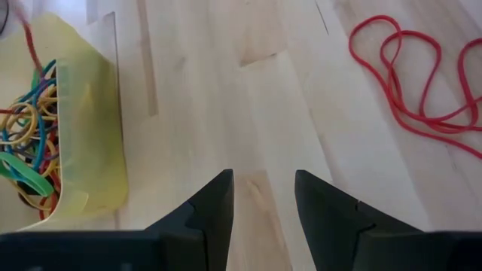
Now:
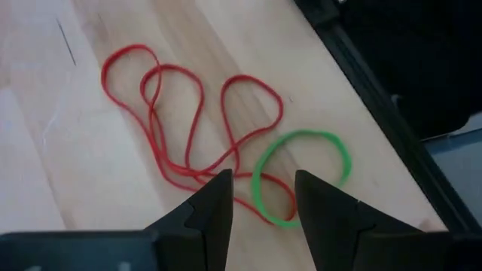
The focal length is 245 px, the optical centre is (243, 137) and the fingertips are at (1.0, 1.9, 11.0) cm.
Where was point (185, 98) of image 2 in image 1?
[421, 59]
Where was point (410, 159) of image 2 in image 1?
out of view
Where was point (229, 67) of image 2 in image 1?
[470, 31]
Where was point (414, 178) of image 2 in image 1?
out of view
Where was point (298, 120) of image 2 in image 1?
out of view
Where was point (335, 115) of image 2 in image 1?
out of view
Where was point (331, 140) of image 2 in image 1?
out of view
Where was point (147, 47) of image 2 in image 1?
[388, 17]
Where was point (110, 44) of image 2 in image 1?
[355, 18]
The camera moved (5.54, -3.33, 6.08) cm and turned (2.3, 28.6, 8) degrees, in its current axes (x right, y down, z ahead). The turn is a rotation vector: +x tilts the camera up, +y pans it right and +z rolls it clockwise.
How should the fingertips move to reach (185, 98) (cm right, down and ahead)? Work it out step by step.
Match in image 1: (421, 59)
Lens distortion: small
With the camera's turn undone = (421, 59) rotated by (-2.3, -28.6, -8) degrees = (265, 71)
Shift in x = 265 - 185 = 80 px
Pixels from centre = 265 - 243 = 22 px
Depth = (focal length * move right - pixels from centre * move ahead) / shift = (245 * 5.54 - 22 * 6.08) / 80 = (1357.3 - 133.76) / 80 = 1223.54 / 80 = 15.3 cm
Right of the camera = (x - centre x) * depth / focal length = (185 - 243) * 15.3 / 245 = -3.6 cm
Down from the camera = (y - centre y) * depth / focal length = (98 - 137) * 15.3 / 245 = -2.4 cm
From the fingertips = (right, down, depth) - fingertips = (-3.6, -2.4, 15.3) - (1.0, 1.9, 11.0) = (-4.6, -4.3, 4.3) cm
Between the fingers? no
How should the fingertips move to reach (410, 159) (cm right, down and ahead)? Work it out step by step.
Match in image 1: out of view, so can't triangulate
Estimated depth: about 15.7 cm
Right of the camera: about 10.9 cm
Down from the camera: about 1.4 cm
From the fingertips = (right, down, depth) - fingertips = (10.9, 1.4, 15.7) - (1.0, 1.9, 11.0) = (9.9, -0.5, 4.7) cm
Between the fingers? no
